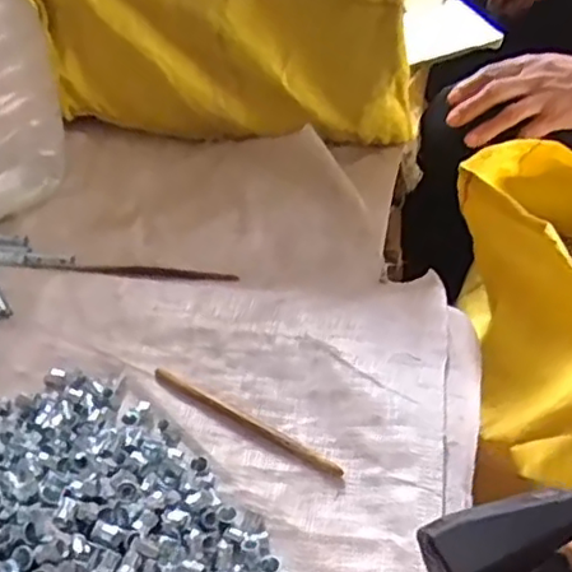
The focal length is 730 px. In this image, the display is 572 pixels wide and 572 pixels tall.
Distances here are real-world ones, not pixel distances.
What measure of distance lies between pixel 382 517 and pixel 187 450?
0.125 metres

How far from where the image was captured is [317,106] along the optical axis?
24.65 inches

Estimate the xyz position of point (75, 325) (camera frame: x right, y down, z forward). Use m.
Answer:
(-0.147, 0.030, 0.525)

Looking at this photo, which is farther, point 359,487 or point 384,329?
point 384,329

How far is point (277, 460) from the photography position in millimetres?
436

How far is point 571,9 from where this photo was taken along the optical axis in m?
1.074

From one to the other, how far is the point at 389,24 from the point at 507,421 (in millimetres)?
309

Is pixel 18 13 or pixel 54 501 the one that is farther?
pixel 18 13

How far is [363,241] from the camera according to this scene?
58.9 centimetres

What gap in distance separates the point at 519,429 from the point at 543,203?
0.980 ft

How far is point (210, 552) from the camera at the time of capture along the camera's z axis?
1.250 feet

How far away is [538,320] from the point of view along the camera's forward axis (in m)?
0.552

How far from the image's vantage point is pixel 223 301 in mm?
530

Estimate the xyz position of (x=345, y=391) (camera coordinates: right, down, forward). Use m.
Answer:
(0.039, 0.069, 0.465)

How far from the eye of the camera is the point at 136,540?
367 millimetres

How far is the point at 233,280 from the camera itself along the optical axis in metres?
0.573

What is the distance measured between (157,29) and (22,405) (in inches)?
12.53

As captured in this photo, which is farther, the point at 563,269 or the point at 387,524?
the point at 563,269

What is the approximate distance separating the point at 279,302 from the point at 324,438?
0.124m

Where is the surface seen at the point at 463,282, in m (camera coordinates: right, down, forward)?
(0.178, -0.001, 0.733)

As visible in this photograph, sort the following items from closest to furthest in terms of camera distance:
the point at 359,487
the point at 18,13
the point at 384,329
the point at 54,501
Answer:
the point at 54,501
the point at 359,487
the point at 384,329
the point at 18,13

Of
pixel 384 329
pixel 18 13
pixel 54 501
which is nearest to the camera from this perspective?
pixel 54 501

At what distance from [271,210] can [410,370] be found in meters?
0.198
